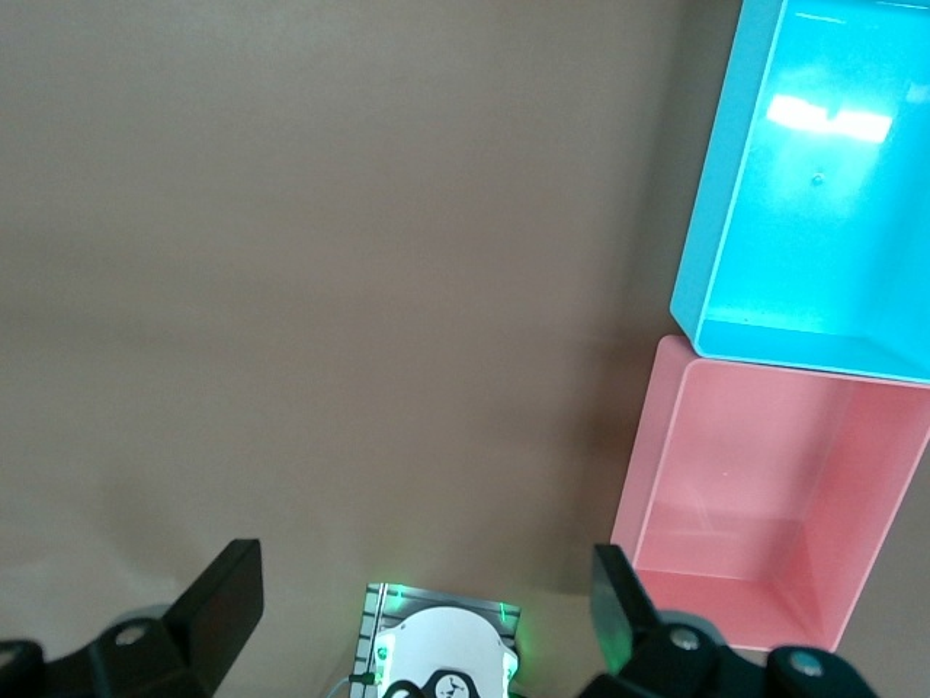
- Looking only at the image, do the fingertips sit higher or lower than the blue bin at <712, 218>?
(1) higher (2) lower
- (2)
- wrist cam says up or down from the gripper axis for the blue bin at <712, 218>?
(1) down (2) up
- (2)
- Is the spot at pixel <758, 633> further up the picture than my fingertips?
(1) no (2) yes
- (1)
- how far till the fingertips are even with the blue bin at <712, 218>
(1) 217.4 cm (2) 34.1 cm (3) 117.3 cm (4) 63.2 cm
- (2)
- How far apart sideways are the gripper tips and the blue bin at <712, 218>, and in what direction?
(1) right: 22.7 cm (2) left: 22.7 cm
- (1)
